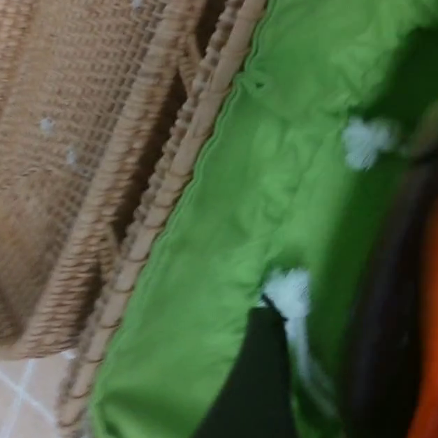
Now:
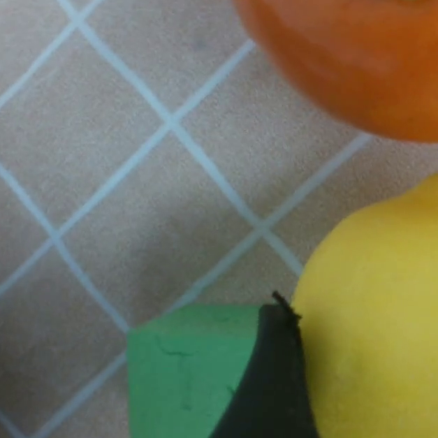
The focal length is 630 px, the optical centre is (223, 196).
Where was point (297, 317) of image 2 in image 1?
on the gripper
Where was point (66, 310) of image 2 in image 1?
out of view
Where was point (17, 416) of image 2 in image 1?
out of view
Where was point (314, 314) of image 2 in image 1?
moved
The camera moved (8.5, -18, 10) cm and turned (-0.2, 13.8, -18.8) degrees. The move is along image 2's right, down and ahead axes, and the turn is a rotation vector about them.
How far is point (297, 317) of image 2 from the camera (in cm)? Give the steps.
In image 1: it moves with the camera, so can't triangulate
Depth by eye ≈ 10.6 cm
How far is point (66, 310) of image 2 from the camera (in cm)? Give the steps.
In image 1: out of view, so can't triangulate
Depth by eye ≈ 18.2 cm
